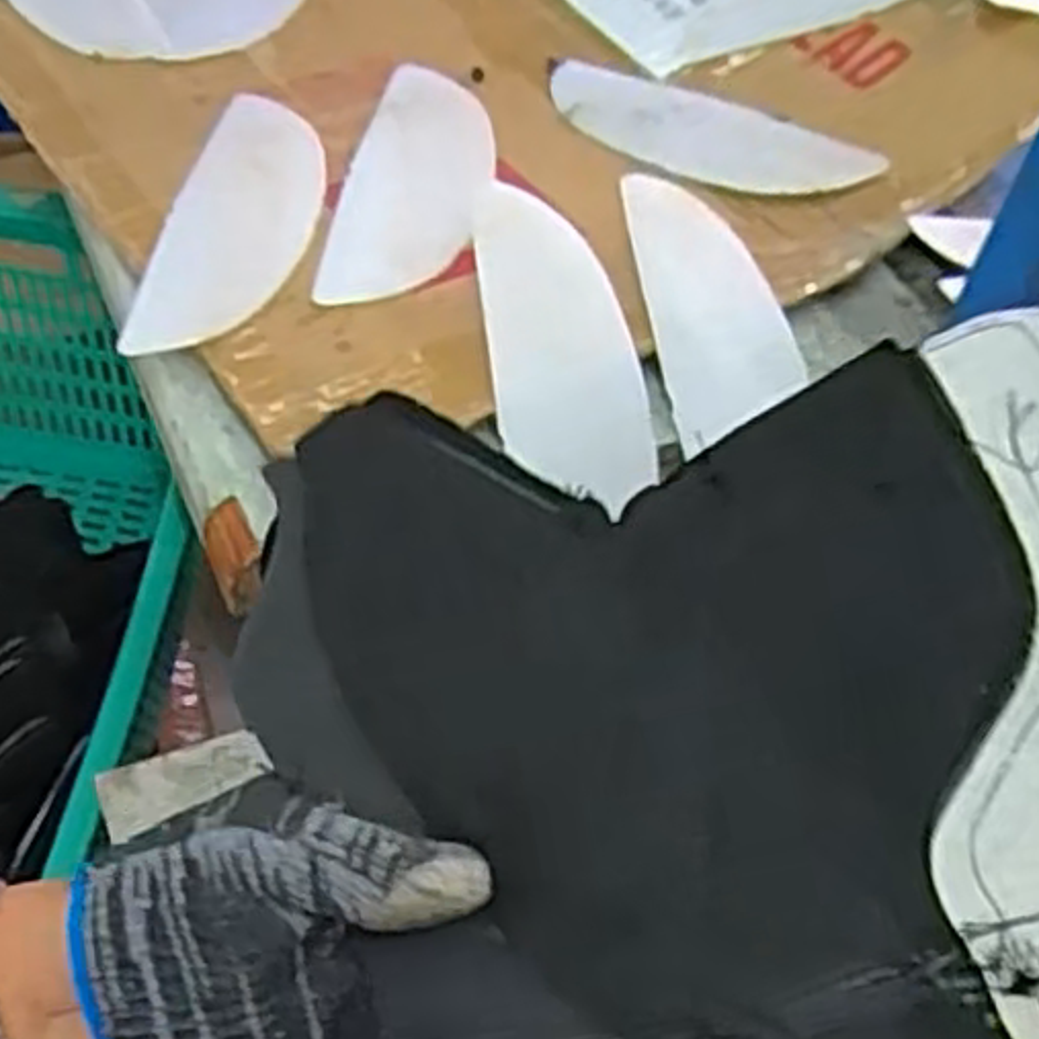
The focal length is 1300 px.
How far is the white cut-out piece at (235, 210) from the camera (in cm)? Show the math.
Edge pixels: (270, 98), (139, 358)
Physical size ≈ 14.5 cm
Apparent size = √((270 - 139)² + (358 - 98)²) = 291 px
Depth = focal length × physical size / apparent size = 1300 × 14.5 / 291 = 64.8 cm
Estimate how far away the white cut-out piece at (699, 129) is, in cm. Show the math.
Edge pixels: (548, 79), (883, 173)
Physical size ≈ 18.5 cm
Apparent size = √((883 - 548)² + (173 - 79)²) = 348 px
Depth = focal length × physical size / apparent size = 1300 × 18.5 / 348 = 69.1 cm
